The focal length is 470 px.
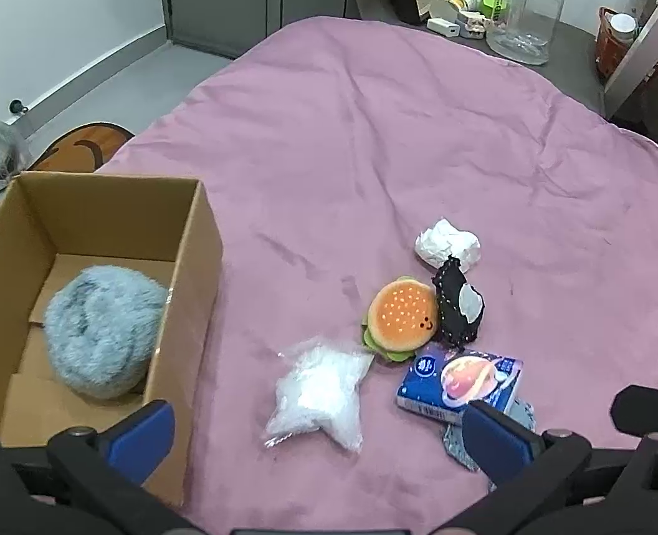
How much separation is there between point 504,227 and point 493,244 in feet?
0.083

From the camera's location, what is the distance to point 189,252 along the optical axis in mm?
263

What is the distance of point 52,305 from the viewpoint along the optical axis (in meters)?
0.258

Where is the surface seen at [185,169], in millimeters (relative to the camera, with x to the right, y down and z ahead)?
(-136, -95, 423)

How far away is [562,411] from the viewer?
11.43 inches

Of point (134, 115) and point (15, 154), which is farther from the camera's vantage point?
point (134, 115)

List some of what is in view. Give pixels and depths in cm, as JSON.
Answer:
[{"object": "fluffy grey-blue round plush", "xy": [104, 331], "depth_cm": 24.7}, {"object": "orange plush hamburger", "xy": [399, 322], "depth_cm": 30.8}, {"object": "open brown cardboard box", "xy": [195, 277], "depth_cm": 27.5}, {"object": "blue printed tissue pack", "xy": [460, 383], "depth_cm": 27.6}, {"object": "crumpled white tissue ball", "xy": [448, 244], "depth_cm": 34.7}, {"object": "pink bedspread", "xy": [448, 141], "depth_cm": 46.3}]

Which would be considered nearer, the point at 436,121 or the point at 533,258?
the point at 533,258

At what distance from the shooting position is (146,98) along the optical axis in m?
1.282

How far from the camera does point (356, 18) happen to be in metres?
0.698

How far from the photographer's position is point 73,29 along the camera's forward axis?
1.117m

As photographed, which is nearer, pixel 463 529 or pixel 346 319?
pixel 463 529

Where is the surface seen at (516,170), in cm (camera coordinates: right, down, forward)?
(19.5, -10.3, 44.9)

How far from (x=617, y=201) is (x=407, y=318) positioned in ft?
1.014

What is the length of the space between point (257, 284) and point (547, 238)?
26.2cm

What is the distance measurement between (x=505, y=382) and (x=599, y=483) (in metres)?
0.201

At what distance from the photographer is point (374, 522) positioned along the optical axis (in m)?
0.250

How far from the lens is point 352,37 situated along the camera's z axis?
577 mm
